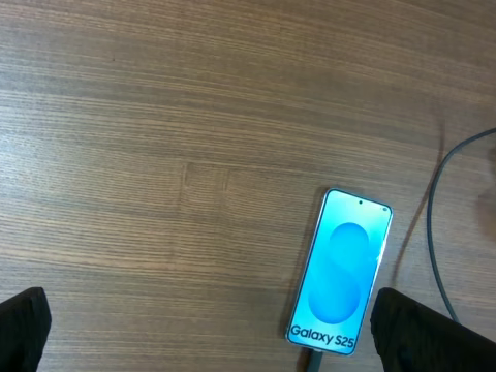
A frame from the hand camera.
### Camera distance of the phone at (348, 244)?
0.310 meters

